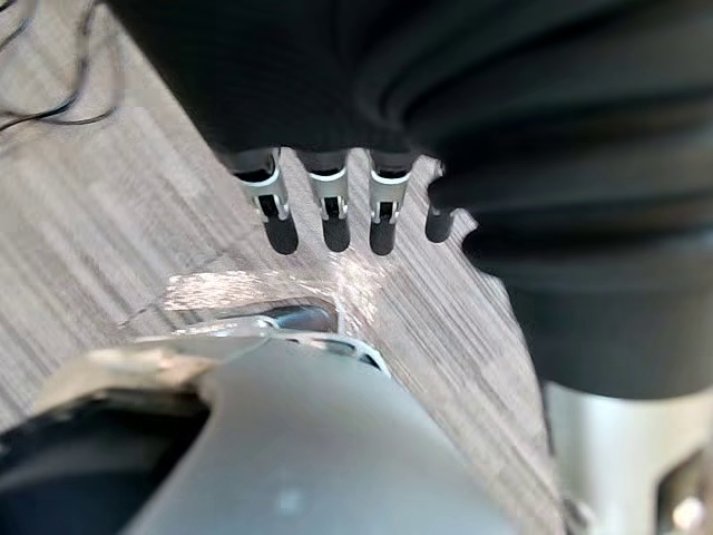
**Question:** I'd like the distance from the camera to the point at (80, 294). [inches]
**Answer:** 22.4 inches

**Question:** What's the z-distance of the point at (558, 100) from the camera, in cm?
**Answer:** 4.8 centimeters

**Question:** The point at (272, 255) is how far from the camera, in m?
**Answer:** 0.567 meters

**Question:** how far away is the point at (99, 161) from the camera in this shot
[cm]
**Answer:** 55.9 centimeters

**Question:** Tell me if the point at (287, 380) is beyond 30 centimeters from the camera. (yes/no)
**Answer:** no

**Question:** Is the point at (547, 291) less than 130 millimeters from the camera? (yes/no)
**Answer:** yes

